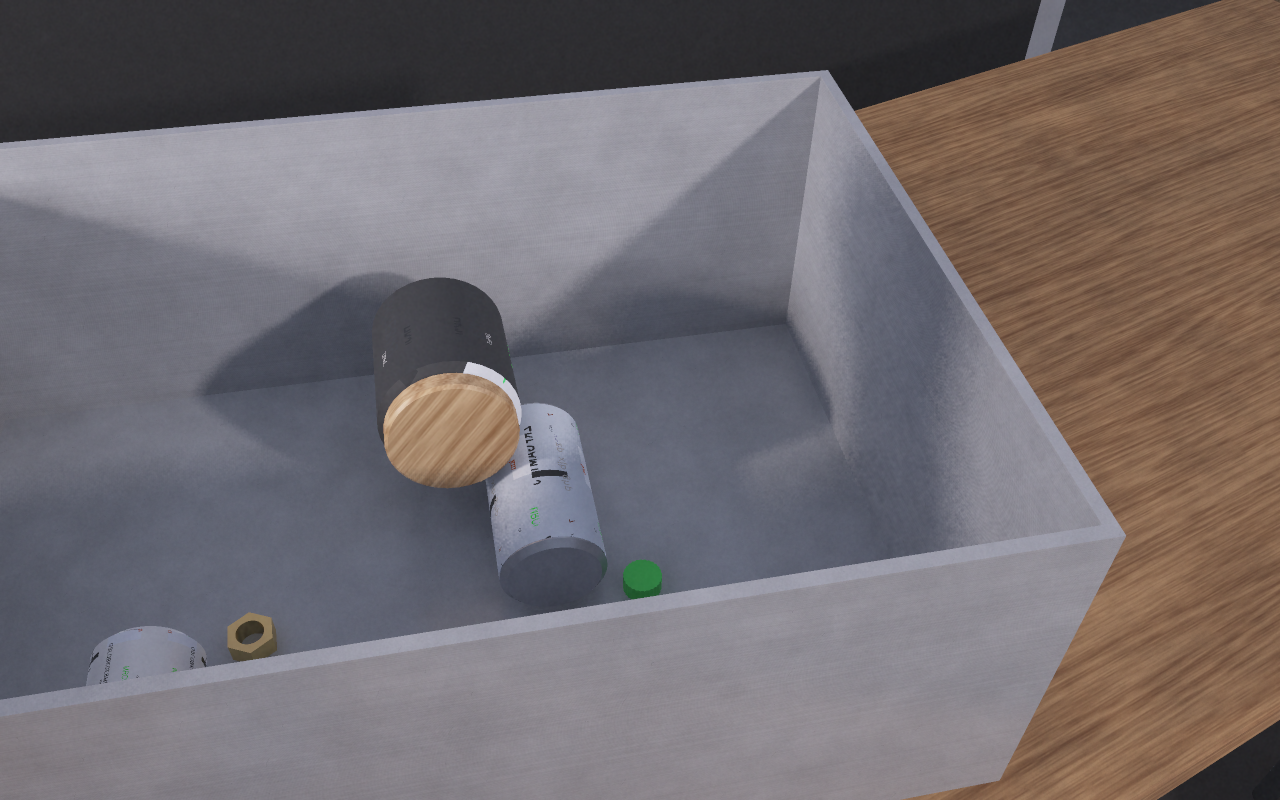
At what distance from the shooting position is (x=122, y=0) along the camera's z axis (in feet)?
3.37

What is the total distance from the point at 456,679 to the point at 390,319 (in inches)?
12.60

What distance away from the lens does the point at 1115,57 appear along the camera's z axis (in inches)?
48.13

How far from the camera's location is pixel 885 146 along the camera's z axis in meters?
1.09

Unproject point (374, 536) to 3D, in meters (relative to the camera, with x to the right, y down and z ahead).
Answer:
(-0.175, 0.090, 0.737)

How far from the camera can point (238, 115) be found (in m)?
1.15

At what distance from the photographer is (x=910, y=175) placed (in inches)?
41.46

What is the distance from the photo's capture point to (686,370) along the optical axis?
0.85 meters

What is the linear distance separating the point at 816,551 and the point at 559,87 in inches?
30.93

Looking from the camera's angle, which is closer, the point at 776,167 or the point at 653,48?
the point at 776,167

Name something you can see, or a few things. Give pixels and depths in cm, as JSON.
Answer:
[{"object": "can", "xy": [546, 513], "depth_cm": 66.8}, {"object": "jar", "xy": [444, 384], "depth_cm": 64.4}]

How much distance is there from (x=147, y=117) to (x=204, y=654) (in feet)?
2.23

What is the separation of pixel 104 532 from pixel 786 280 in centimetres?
51.4

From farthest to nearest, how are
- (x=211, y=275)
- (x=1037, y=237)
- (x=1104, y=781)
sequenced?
(x=1037, y=237) > (x=211, y=275) > (x=1104, y=781)

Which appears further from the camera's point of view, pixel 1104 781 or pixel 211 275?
pixel 211 275

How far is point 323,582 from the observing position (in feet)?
2.33

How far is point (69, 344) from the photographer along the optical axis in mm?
772

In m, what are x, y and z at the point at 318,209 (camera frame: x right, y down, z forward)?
(-0.212, -0.125, 0.736)
